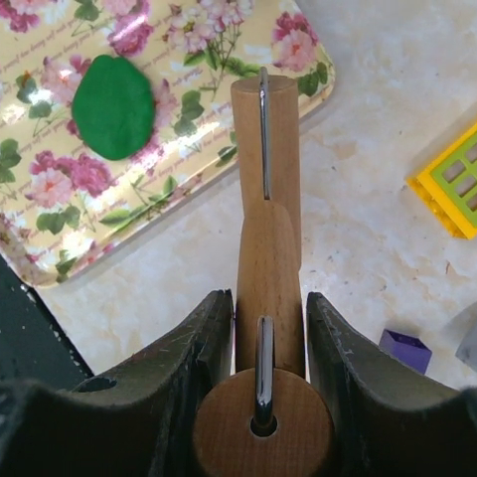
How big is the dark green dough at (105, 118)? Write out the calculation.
Actual size ≈ 6.8 cm
Edge pixels: (85, 142), (143, 75)
Apparent size = √((143 − 85)² + (142 − 75)²) = 89 px
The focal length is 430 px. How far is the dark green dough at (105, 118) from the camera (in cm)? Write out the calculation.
Distance = focal length × actual size ÷ apparent size = 430 × 6.8 ÷ 89 = 32.9 cm
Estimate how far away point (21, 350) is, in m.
0.355
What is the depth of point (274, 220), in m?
0.167
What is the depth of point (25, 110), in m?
0.335
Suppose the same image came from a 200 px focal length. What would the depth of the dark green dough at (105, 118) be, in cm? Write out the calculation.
Distance = focal length × actual size ÷ apparent size = 200 × 6.8 ÷ 89 = 15.3 cm
